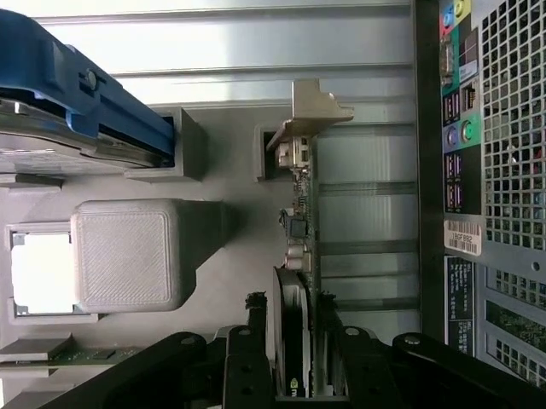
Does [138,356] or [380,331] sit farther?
[380,331]

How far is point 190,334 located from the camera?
0.341 feet

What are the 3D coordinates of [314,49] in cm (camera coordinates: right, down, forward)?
(2.8, -10.7, 22.5)

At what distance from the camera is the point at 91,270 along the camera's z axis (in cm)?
8.2

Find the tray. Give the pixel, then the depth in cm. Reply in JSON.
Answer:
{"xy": [230, 281], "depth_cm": 22.6}

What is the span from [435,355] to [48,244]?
22.2 centimetres

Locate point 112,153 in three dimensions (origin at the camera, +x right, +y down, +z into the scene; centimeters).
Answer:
(-6.8, -2.3, 14.2)

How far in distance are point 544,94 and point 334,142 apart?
0.116 metres

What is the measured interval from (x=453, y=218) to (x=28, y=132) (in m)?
0.208

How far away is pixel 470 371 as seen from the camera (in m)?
0.084

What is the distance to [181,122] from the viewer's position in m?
0.183

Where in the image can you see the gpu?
(304,230)

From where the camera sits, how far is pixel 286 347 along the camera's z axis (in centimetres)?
13.5

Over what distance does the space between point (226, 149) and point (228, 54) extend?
65 millimetres

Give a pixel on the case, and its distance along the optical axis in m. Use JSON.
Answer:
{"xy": [504, 129], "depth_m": 0.155}

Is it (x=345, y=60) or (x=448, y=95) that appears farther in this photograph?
(x=345, y=60)

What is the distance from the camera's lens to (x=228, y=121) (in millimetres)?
224

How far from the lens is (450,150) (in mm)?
200

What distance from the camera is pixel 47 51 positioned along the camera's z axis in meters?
0.077

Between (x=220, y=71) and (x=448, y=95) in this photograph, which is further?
(x=220, y=71)
